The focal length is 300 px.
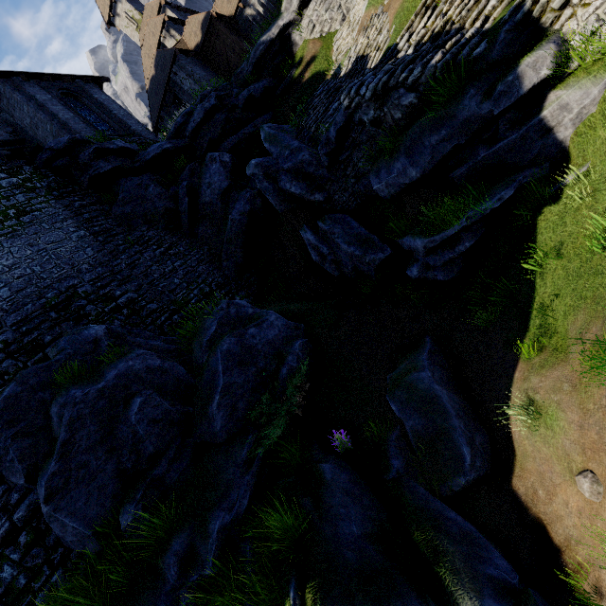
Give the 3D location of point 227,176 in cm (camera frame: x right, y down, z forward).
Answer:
(-403, -677, 1622)

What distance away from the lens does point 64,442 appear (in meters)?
6.86

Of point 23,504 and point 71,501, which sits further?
point 23,504

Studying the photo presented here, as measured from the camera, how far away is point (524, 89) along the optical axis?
5.46 m

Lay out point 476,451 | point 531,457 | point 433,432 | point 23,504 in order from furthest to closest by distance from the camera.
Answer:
point 23,504
point 433,432
point 476,451
point 531,457

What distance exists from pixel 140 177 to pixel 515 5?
16623 millimetres

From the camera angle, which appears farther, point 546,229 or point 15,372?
point 15,372

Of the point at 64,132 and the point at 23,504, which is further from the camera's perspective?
the point at 64,132

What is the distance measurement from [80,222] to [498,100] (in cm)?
1642

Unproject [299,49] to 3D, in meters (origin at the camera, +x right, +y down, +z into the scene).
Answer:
(-0.20, -15.63, 18.70)

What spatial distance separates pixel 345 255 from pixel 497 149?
5775mm

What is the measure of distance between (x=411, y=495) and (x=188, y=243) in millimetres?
15054

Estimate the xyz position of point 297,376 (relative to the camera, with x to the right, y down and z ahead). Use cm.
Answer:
(-13, 190, 785)

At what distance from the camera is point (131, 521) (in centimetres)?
622

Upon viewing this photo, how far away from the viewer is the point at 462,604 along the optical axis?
402cm

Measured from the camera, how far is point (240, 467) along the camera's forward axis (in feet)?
22.0

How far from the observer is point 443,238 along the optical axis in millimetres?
7117

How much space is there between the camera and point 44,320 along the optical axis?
35.0 feet

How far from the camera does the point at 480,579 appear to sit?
4223 mm

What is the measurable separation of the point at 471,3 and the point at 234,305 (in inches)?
411

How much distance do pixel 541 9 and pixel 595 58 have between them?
1450mm

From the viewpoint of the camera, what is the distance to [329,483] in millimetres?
5875

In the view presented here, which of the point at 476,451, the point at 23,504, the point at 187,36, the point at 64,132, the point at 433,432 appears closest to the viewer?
the point at 476,451
